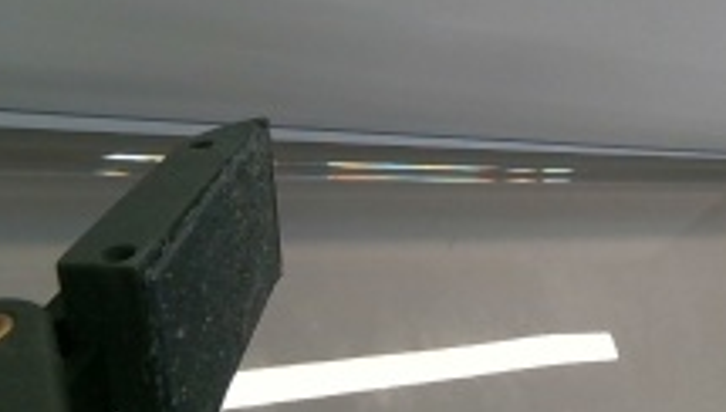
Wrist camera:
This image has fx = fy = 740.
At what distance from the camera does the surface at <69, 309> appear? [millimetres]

around 70mm

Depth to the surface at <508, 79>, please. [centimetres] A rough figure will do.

around 17cm

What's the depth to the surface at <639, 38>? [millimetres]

around 162mm

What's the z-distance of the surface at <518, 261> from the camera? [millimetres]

around 171mm

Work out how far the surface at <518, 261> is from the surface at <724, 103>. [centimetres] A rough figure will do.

around 8cm

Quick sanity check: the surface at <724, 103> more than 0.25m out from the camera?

nope

